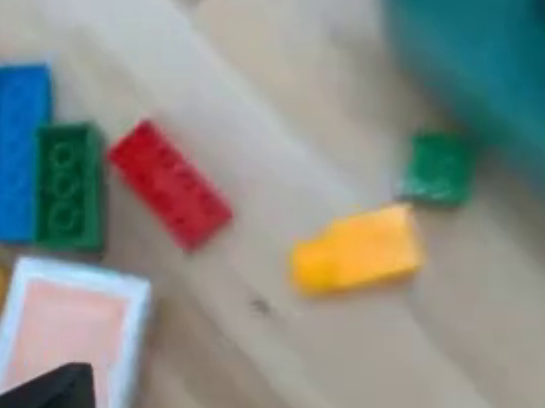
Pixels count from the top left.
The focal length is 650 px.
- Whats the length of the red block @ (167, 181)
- 6.8 cm.
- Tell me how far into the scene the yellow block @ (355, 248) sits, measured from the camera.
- 29.4 cm.
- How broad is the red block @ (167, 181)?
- 3.2 cm.
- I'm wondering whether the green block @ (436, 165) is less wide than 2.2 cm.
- No.
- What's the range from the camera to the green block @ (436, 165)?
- 30.4 cm.
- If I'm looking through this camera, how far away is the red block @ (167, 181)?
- 32.2 cm.
